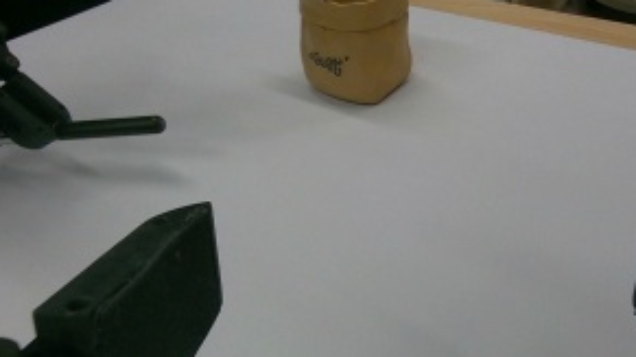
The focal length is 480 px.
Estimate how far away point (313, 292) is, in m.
0.233
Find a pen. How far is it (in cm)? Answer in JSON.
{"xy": [112, 128], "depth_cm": 29.6}
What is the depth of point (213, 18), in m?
0.507
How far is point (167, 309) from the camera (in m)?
0.074
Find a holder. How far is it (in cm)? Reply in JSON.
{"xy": [355, 33], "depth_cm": 31.7}
